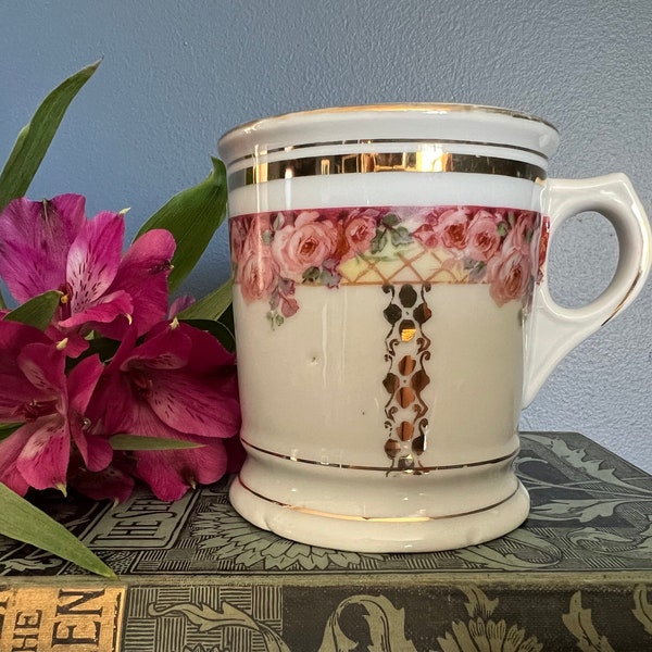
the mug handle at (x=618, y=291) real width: 3.0 cm.
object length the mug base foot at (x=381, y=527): 7.7 cm.
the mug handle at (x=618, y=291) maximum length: 7.2 cm.
